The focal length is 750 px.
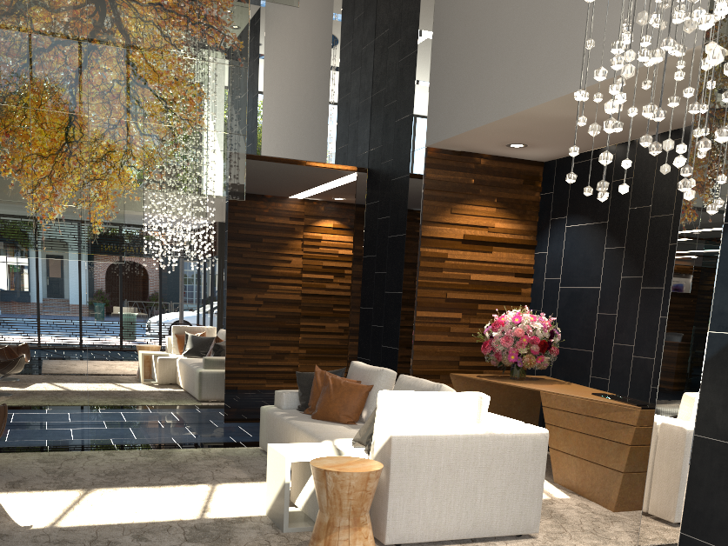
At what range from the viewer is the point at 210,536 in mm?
4047

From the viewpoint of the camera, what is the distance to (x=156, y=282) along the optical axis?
7.73 meters

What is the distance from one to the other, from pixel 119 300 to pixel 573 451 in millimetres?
4626

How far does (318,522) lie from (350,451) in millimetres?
898

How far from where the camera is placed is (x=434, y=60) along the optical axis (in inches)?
290

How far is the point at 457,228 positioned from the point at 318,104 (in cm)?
211

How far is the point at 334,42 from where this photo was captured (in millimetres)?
8520

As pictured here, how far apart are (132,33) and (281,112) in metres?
1.84

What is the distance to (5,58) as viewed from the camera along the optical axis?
645 cm

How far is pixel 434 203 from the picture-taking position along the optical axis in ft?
24.3

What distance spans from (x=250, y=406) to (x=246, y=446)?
8.51 feet

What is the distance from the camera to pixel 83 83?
667 centimetres

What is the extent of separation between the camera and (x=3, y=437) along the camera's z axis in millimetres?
6541

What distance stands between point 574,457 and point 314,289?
6.39 metres

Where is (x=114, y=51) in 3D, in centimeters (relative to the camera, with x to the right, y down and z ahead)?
(-209, -180, 677)

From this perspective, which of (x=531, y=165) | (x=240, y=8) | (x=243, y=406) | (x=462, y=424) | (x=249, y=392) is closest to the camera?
(x=462, y=424)

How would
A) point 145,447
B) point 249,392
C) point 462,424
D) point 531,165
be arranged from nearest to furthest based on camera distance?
1. point 462,424
2. point 145,447
3. point 531,165
4. point 249,392

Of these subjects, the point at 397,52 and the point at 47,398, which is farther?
the point at 397,52

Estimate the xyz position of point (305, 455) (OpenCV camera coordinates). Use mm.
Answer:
(-340, 1052, 4286)

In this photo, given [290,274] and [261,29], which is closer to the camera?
[261,29]

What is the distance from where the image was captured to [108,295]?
755cm

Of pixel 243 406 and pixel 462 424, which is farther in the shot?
pixel 243 406

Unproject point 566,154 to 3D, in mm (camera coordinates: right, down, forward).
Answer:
(1870, -1052, 7447)
